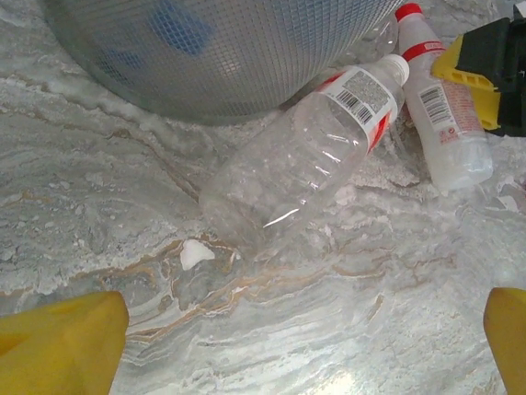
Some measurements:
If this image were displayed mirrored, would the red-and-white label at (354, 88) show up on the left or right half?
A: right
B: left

B

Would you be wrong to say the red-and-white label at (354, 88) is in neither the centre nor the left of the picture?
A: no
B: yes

A

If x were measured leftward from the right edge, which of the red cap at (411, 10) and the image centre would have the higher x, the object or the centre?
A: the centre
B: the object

A

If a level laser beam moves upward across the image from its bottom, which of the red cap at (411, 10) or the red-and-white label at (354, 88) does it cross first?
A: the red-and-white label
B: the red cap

A

